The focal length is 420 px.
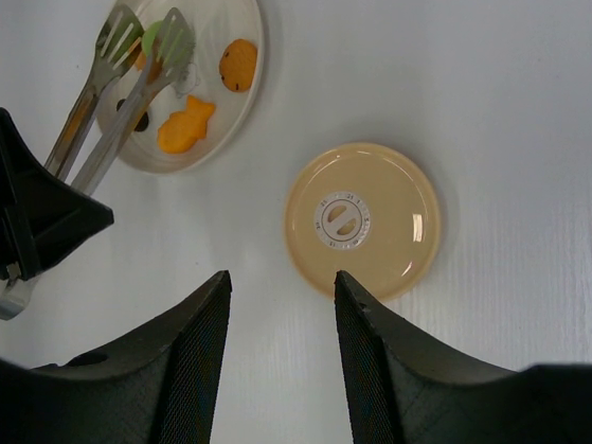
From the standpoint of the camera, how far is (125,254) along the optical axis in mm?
418

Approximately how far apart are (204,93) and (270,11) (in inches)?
3.54

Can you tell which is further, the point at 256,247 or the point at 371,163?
the point at 256,247

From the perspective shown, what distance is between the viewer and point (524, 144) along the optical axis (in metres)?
0.26

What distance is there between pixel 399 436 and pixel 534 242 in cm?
23.7

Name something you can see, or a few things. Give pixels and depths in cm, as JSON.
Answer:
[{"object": "tan lid", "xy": [394, 198], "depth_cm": 28.6}]

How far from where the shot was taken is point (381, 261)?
0.954ft

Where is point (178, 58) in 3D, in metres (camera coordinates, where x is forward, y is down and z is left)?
(0.364, -0.145, 0.104)

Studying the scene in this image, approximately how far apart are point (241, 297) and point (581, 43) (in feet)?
0.97

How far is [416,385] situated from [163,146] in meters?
0.36

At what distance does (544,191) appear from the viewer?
0.26m

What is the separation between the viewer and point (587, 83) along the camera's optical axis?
0.811ft

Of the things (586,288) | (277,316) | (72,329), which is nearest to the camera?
(586,288)

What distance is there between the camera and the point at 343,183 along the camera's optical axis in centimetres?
30.3

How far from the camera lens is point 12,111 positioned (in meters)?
0.51

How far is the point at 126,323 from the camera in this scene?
416 millimetres

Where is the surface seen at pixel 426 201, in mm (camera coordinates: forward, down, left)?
(276, -13, -86)
